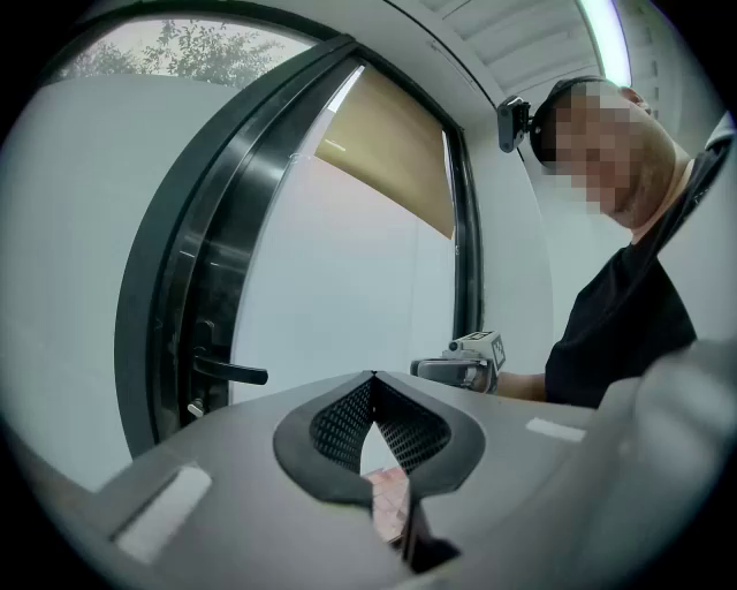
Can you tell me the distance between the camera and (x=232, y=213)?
25.5cm

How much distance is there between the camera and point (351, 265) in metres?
0.412

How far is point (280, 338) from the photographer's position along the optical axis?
1.019 ft

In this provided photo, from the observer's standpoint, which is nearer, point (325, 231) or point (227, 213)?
point (227, 213)

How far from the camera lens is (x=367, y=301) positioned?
0.433 m

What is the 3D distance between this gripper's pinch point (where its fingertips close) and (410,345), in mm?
428

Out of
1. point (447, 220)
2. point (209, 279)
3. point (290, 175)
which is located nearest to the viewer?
point (209, 279)

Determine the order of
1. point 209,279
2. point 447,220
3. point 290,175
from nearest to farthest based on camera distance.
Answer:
point 209,279, point 290,175, point 447,220

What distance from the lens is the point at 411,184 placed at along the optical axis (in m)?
0.533

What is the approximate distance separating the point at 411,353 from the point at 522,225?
74.3 centimetres

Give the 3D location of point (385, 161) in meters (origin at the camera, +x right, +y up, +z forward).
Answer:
(0.050, 0.411, 0.474)

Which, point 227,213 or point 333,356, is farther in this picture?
point 333,356

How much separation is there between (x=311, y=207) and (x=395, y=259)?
0.264 m

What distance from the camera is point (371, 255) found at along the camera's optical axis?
1.464ft

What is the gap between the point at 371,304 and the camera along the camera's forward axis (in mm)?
439

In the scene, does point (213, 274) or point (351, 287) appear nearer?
point (213, 274)

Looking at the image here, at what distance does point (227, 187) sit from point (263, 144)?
0.136 metres

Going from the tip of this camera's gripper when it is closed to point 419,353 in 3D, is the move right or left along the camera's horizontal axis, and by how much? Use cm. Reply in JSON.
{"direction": "right", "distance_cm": 15.3}

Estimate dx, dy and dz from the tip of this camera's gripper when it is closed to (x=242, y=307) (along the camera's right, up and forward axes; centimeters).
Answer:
(-23.6, 2.6, 16.2)

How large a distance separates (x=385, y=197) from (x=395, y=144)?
9.79 inches

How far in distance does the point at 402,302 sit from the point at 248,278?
15.37 inches

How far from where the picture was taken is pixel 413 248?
53.9 cm

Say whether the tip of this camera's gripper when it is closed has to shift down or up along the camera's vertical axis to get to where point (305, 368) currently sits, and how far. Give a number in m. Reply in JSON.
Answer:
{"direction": "down", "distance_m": 0.105}

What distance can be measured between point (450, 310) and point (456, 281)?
0.125 meters

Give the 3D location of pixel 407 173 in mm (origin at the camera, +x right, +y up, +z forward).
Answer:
(130, 409, 526)

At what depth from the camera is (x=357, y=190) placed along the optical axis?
1.409ft

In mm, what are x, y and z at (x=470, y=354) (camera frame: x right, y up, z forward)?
(173, -107, 265)
